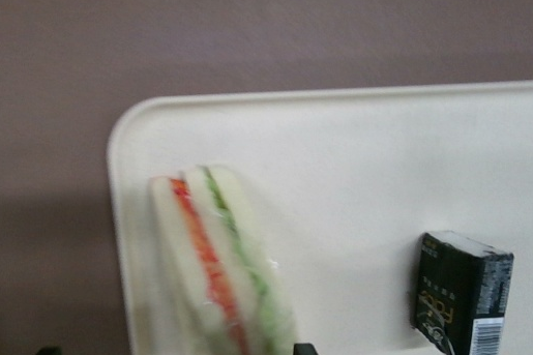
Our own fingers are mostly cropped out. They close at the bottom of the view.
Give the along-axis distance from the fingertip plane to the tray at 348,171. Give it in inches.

4.2 inches.

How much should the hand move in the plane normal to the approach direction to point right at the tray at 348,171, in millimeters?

Right by 88 millimeters and up by 65 millimeters.

